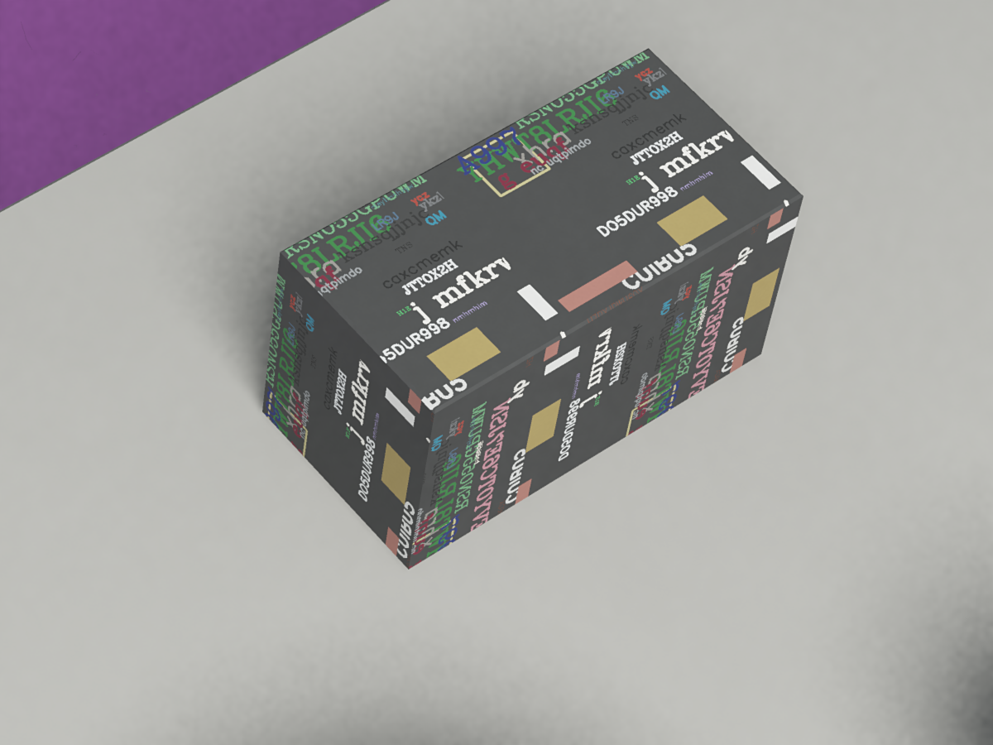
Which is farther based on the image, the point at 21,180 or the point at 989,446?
the point at 21,180

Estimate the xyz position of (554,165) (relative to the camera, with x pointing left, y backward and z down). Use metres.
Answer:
(-0.015, -1.073, -0.055)

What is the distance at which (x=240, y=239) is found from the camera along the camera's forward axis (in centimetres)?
113.7

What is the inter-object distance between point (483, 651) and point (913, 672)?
11.5cm

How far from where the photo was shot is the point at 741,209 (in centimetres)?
107.1

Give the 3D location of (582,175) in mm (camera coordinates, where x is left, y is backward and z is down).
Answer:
(-23, -1072, -53)

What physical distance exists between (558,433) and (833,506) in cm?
8.3

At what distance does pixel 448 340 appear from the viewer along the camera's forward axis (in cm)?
103.3

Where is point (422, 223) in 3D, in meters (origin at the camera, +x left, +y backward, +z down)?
(0.019, -1.055, -0.039)

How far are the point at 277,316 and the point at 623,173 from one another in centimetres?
10.0

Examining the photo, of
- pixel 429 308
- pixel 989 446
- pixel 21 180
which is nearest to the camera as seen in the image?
pixel 429 308

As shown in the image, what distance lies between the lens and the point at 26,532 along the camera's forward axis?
42.02 inches

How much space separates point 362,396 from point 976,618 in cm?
17.9

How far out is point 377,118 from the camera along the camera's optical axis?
3.841ft

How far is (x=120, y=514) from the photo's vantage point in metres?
1.074

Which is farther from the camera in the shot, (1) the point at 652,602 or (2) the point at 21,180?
(2) the point at 21,180

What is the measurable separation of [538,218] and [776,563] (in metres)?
0.116

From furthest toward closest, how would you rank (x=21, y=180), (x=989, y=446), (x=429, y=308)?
(x=21, y=180), (x=989, y=446), (x=429, y=308)

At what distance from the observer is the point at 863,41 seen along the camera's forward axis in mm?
1211

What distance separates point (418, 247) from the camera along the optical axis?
1.050 m

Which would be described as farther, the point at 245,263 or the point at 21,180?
the point at 21,180

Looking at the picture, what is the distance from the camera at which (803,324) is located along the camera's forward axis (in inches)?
44.94

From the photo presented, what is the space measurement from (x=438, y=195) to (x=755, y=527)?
0.128 meters
